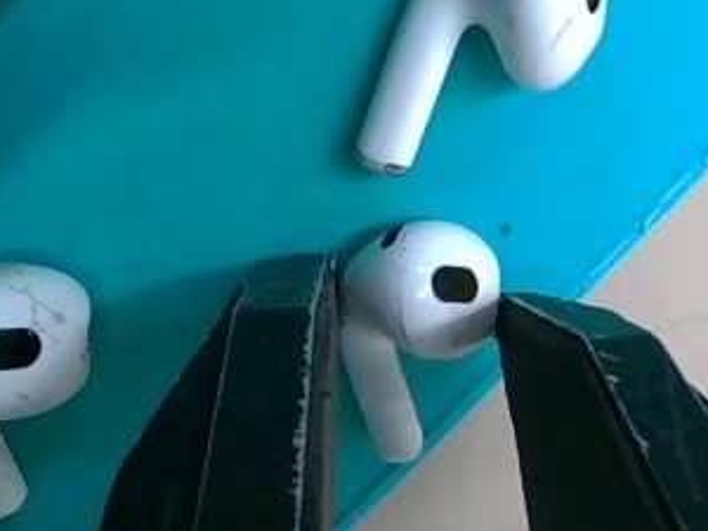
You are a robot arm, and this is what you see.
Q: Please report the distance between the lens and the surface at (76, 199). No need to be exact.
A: Depth: 0.09 m.
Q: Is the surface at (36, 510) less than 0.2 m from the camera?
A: yes
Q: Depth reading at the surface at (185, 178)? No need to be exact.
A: About 0.10 m from the camera.
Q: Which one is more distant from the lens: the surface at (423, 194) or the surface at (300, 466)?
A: The surface at (423, 194), by depth.
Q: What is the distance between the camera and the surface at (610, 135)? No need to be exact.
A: Depth: 0.11 m.
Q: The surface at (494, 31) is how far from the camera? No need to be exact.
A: It's 0.09 m away.
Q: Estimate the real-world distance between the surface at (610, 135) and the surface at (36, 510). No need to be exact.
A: That's roughly 0.08 m.
